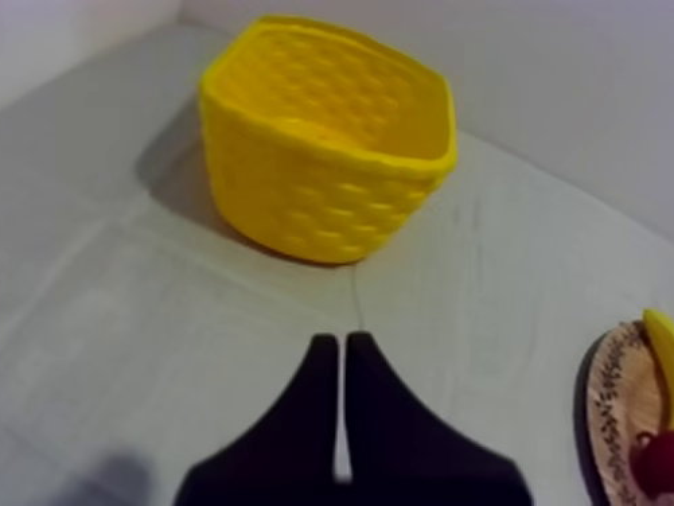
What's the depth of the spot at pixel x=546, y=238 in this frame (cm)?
55.2 centimeters

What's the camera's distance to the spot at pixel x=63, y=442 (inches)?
9.7 inches

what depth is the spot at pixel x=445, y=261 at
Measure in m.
0.468 meters

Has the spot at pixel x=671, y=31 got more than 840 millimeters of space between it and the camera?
no

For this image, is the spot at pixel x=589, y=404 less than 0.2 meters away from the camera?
no

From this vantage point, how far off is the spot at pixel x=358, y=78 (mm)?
513 millimeters

